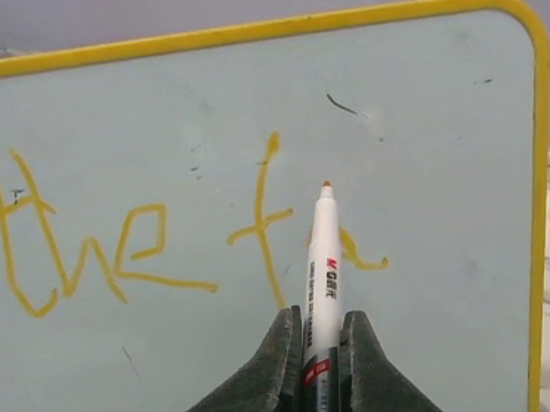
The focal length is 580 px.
Q: Looking at this photo, would you say point (95, 257) is nearer to the camera than point (31, 47)?
1) Yes 2) No
A: 1)
Q: depth of point (453, 180)
1) 0.22 m 2) 0.13 m
A: 1)
Q: How far off is point (453, 180) from point (31, 47)?
1) 0.44 m 2) 0.71 m
A: 2)
Q: How far back from the lens is point (234, 285)?
1) 0.37 m 2) 0.25 m 3) 0.17 m 4) 0.11 m
A: 2)
Q: Estimate the real-world distance between point (339, 24) and point (234, 285).
1) 0.11 m 2) 0.18 m 3) 0.04 m 4) 0.07 m
A: 1)
